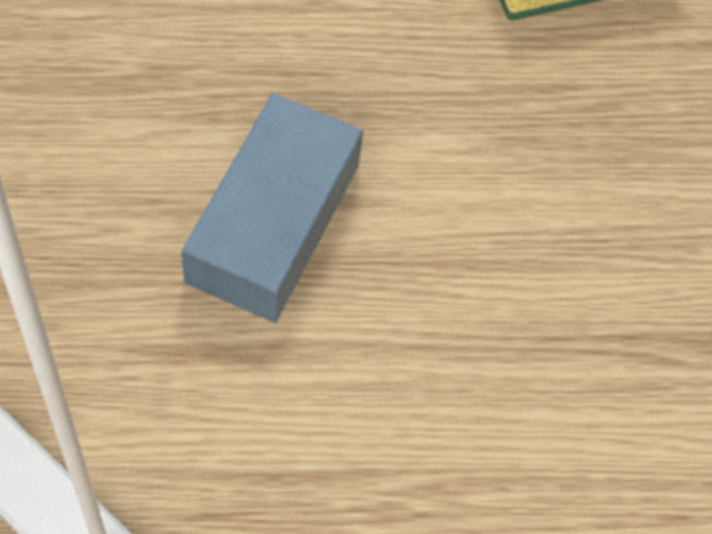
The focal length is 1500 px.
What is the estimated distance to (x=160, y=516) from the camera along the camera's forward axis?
603 mm

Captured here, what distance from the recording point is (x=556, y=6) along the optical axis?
28.48 inches

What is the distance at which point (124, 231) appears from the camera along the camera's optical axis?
0.66 m

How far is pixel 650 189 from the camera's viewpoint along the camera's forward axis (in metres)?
0.69

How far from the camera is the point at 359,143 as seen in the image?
0.66 metres

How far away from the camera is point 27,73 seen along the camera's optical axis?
2.276 feet

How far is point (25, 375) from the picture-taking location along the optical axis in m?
0.63

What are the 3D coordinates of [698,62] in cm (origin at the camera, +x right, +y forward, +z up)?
(16.3, 71.9, 9.7)

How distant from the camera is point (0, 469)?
23.41 inches

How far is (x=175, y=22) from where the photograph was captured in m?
0.71
